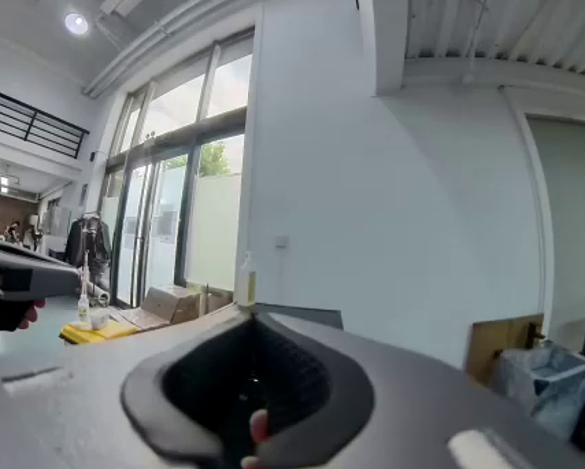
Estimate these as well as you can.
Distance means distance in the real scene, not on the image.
Query: Distance from point column 125, row 261 to point column 267, row 113? Tell me briefly.
Result: Straight line: 9.7 feet.
Query: For this image, determine the depth of point column 267, row 113. Tell me briefly.
Result: Close to 5.4 feet.
Query: quick check: point column 136, row 311 or point column 387, row 43 closer to cam? Tell me briefly.
Result: Point column 387, row 43 sits closer.
Query: From where this photo was taken, how far away is point column 366, row 280? Tell me briefly.
Result: 4.4 feet or so.
Query: closer to camera: point column 125, row 261 or point column 271, row 51? Tell me briefly.
Result: Point column 271, row 51, it seems.
